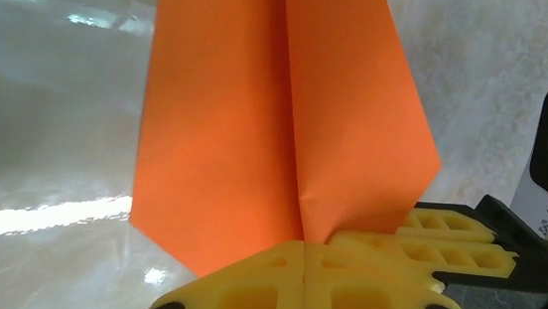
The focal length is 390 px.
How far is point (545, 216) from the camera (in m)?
0.628
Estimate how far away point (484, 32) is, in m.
0.275
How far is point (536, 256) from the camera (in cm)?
12.1
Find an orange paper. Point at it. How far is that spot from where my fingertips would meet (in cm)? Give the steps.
Where the fingertips would meet: at (304, 262), depth ≈ 9.4 cm
Orange paper: at (229, 188), depth ≈ 13.8 cm
Ahead = object depth - fingertip depth = 13.8 - 9.4 = 4.4 cm
Right of the fingertips ≈ -2.6 cm
Down from the fingertips ≈ -1.0 cm
Total distance = √(ahead² + right² + down²) = √(4.4² + (-2.6)² + (-1.0)²) = 5.2 cm
